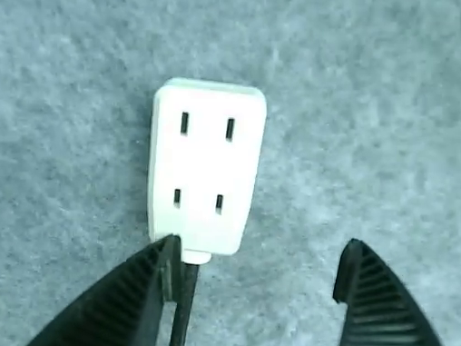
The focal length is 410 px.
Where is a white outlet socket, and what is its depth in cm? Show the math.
Pixel: (205, 167)
Endpoints: (149, 166), (255, 178)
Apparent size = √((255 − 149)² + (178 − 166)²) = 107 px
Real size ≈ 3.0 cm
Depth = focal length × real size / apparent size = 410 × 3.0 / 107 = 11.5 cm
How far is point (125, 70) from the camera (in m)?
0.120
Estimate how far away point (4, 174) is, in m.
0.129
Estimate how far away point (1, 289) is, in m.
0.143
